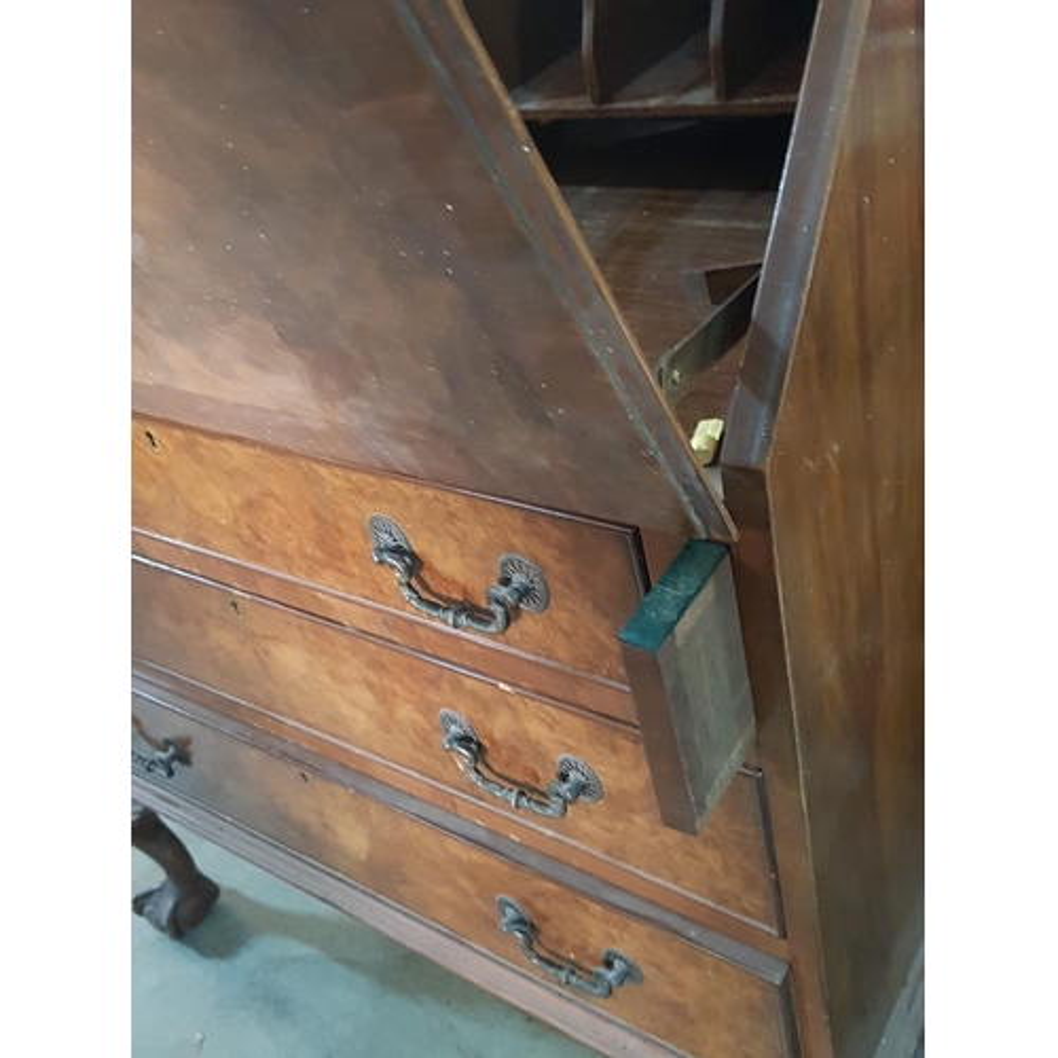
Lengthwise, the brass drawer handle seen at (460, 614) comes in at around 104 mm.
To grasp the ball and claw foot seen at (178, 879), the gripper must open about 70 mm.
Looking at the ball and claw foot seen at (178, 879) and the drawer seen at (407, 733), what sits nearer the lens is the drawer.
